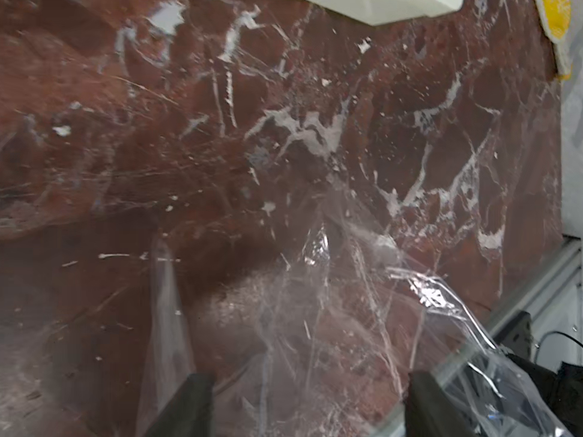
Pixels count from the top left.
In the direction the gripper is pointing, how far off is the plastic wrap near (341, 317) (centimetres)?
Looks like 17.6 cm.
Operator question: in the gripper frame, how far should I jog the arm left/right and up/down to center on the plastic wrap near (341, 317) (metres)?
Shift 0.026 m right and 0.162 m down.
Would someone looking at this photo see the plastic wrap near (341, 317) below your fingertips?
No.
